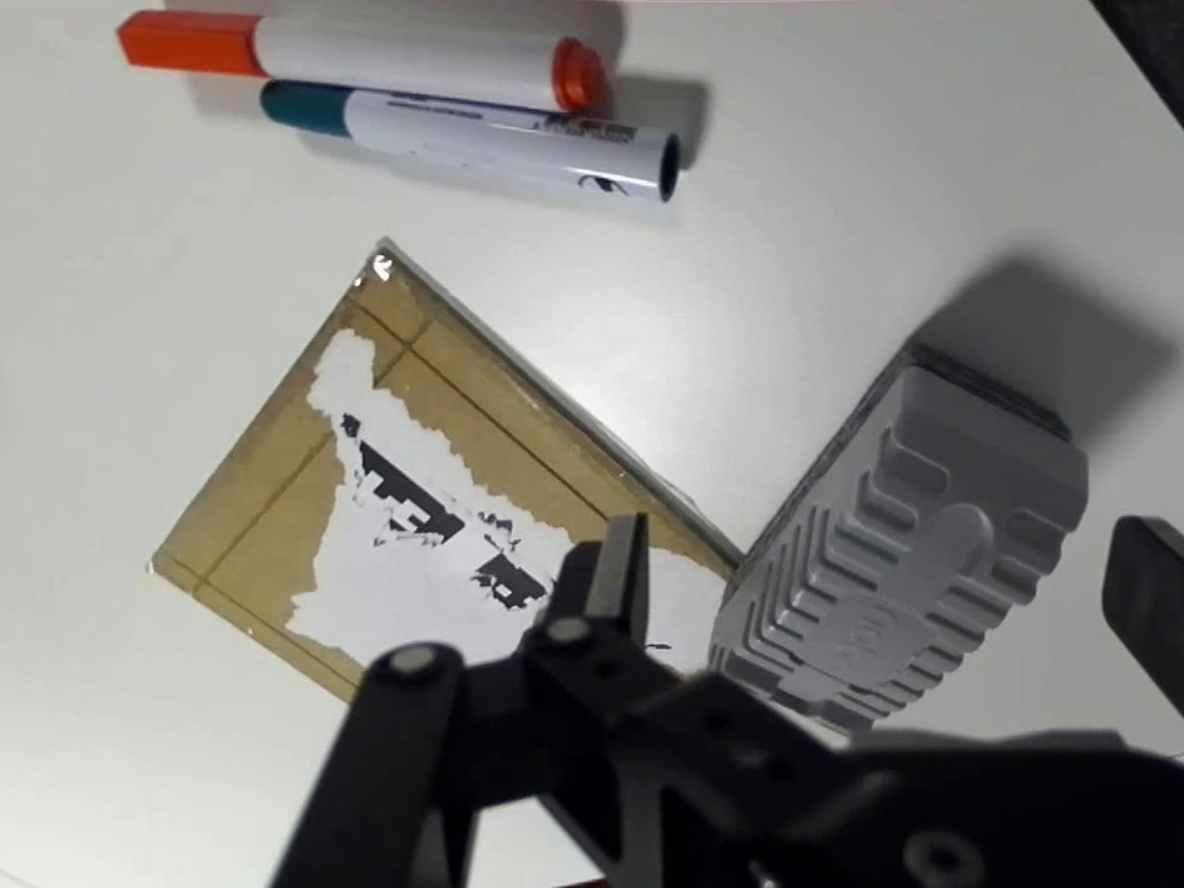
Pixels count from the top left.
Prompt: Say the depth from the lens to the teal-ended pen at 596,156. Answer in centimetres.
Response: 21.4 cm

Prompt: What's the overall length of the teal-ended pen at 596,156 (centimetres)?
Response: 12.1 cm

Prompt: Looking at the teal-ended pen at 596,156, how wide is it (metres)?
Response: 0.016 m

